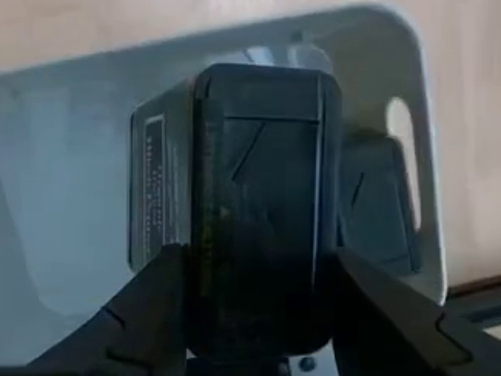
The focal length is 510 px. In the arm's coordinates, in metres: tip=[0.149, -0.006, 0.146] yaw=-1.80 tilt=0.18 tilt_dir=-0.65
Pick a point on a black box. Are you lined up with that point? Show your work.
Black box: at (267, 194)
Going straight down, the gripper lands at: (262, 263)
Gap right in the image: about -0.001 m
Gap up in the image: about 0.017 m
Image right, in the arm's axes = (cos(yaw), sin(yaw)) = (cos(-1.80), sin(-1.80)) = (-0.227, -0.974)
Image up, in the arm's axes = (-sin(yaw), cos(yaw)) = (0.974, -0.227)
Move = gap right * image right + gap up * image up = -0.001 * (-0.227, -0.974) + 0.017 * (0.974, -0.227) = (0.017, -0.003) m
Goal = tip + move = (0.149, -0.006) + (0.017, -0.003) = (0.166, -0.009) m
Distance to move = sqrt(0.017^2 + (-0.003)^2) = 0.017 m
Lined up (within 0.02 m)? 0.017 < 0.02, so yes
